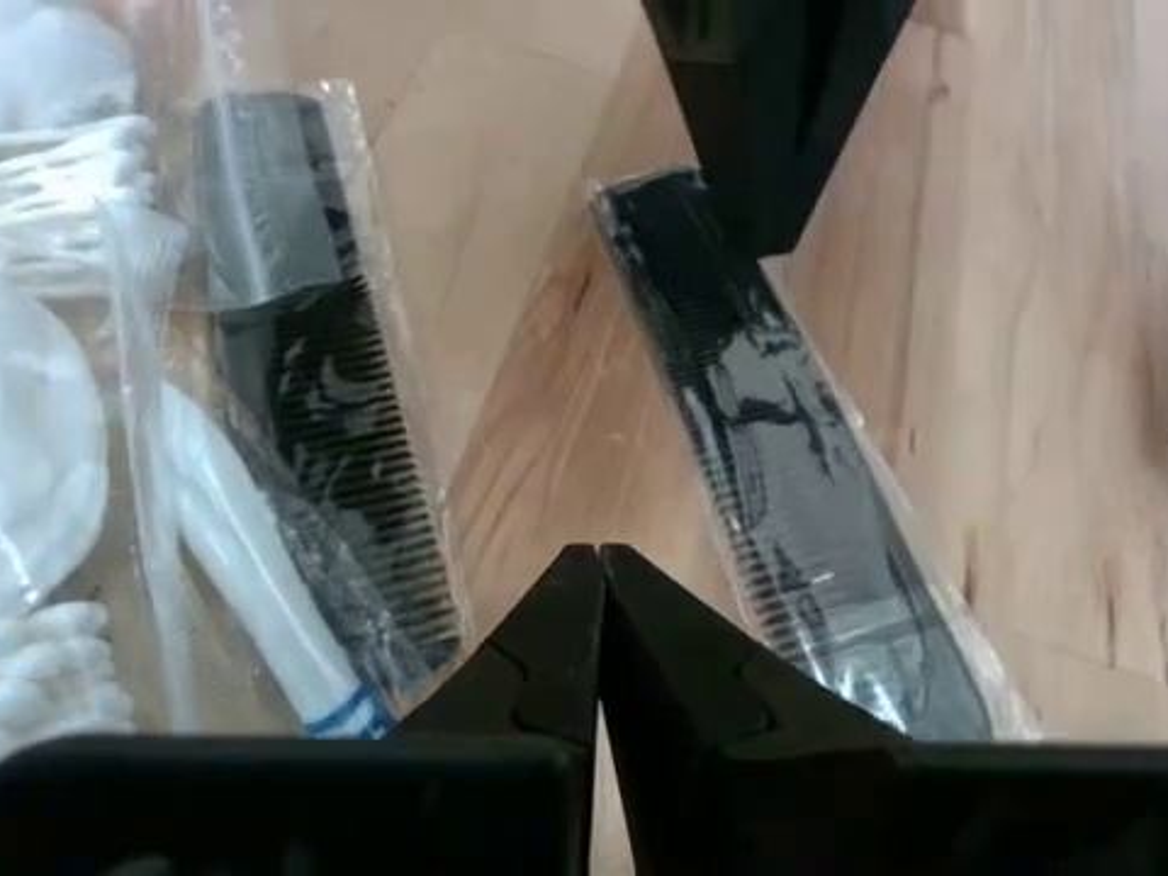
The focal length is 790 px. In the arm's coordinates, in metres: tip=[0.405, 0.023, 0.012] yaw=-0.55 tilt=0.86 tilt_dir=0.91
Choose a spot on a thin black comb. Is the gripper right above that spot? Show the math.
Thin black comb: pixel (833, 587)
Spot straight below the gripper: (571, 621)
Error right in the picture ≈ 0.046 m
Error up in the picture ≈ 0.007 m
Picture right, in the arm's axes = (cos(yaw), sin(yaw)) = (cos(-0.55), sin(-0.55)) = (0.853, -0.523)
Picture up, in the arm's axes = (-sin(yaw), cos(yaw)) = (0.523, 0.853)
Move = error right · picture right + error up · picture up = 0.046 · (0.853, -0.523) + 0.007 · (0.523, 0.853) = (0.043, -0.018) m
New position = tip + move = (0.405, 0.023) + (0.043, -0.018) = (0.448, 0.005) m
Distance to move = √(0.043² + (-0.018)²) = 0.047 m
Lined up (within 0.02 m)? 0.047 ≥ 0.02, so no
